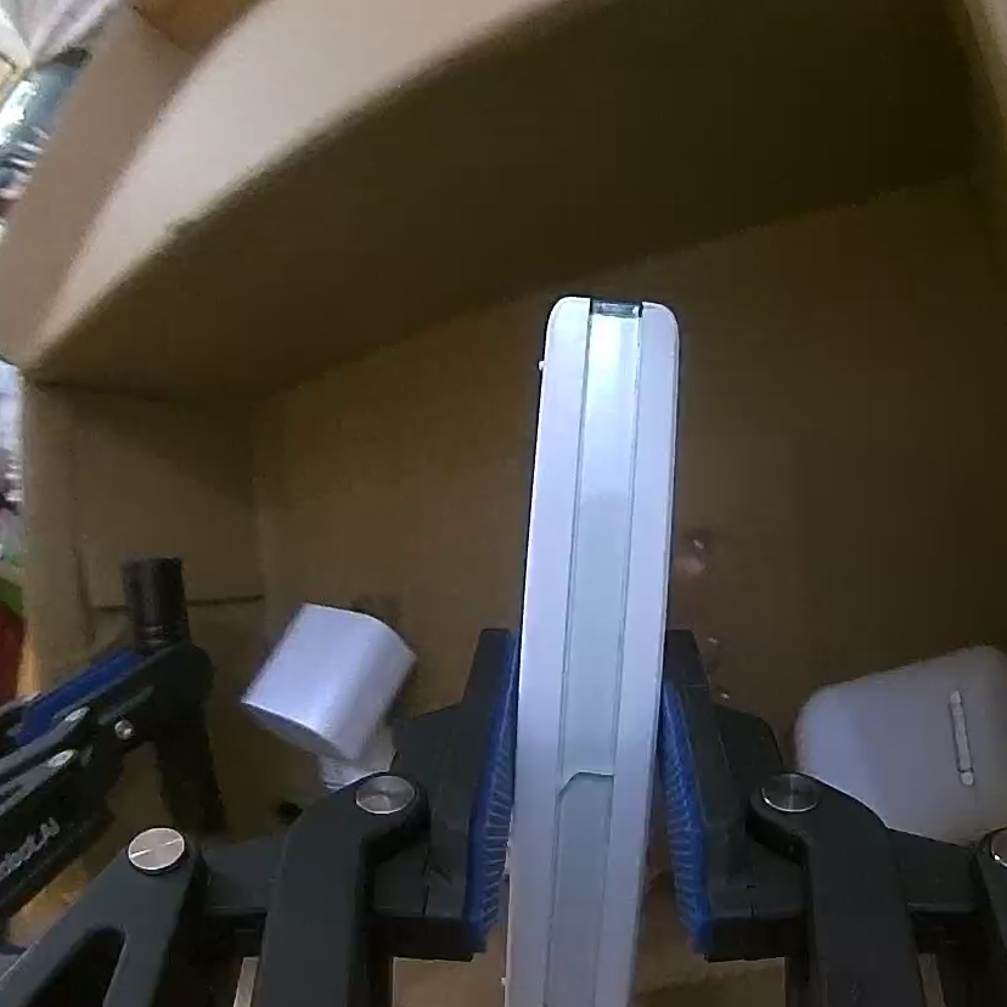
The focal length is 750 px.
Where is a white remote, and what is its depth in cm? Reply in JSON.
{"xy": [603, 595], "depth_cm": 9.9}
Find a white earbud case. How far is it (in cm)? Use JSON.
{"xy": [926, 753], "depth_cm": 13.8}
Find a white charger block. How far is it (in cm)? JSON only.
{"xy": [330, 680], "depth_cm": 20.4}
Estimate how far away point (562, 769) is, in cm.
9.6
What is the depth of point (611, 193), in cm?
15.7
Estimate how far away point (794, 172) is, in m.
0.15
